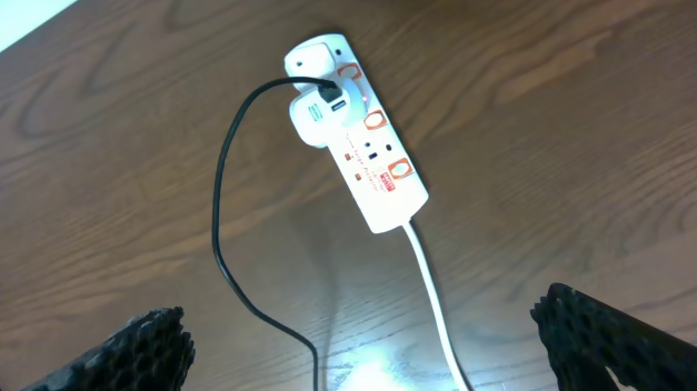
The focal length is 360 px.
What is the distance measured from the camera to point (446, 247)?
1.190 ft

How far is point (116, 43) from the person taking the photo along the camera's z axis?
427 millimetres

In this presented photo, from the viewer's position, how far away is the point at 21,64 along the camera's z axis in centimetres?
45.0

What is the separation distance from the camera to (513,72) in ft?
1.156

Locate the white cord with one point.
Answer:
[436, 302]

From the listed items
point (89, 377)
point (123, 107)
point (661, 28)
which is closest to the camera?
point (89, 377)

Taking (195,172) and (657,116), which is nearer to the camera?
(657,116)

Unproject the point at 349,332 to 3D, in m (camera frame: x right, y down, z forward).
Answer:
(0.001, 0.145, 0.380)

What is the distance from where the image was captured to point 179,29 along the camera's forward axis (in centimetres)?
41.3

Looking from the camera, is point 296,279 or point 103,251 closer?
point 296,279

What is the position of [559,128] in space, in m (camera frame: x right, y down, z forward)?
(0.203, -0.065, 0.345)

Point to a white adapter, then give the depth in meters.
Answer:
[315, 117], 0.325 meters

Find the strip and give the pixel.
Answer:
(361, 147)

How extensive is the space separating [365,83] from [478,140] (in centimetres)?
12.6

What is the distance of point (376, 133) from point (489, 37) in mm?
149

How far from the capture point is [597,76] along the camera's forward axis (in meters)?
0.339

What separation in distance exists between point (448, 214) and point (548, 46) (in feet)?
0.622

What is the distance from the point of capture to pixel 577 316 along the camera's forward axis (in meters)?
0.074

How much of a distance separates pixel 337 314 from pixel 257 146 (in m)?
0.202

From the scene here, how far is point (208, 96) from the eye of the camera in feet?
1.336

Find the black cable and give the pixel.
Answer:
(217,208)
